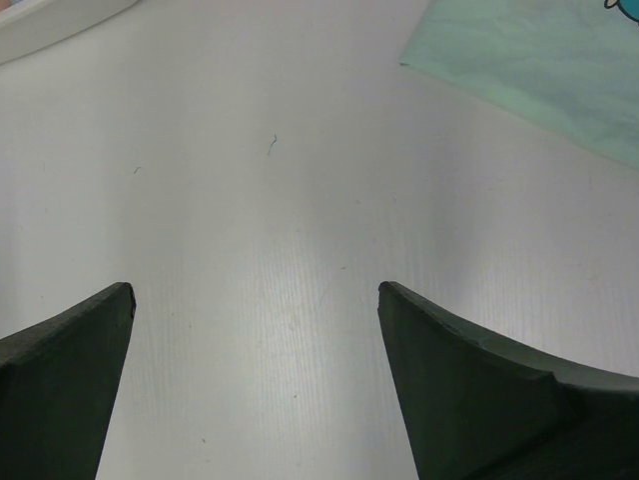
Question: Along the gripper's pointing direction, how far is the fingertip plane from the cloth at <570, 60>? Use centimetres. Format: JSON
Answer: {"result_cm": 16.8}

Question: does the gripper need to shift right to line up with the cloth at <570, 60>
Format: JSON
Answer: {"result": true}

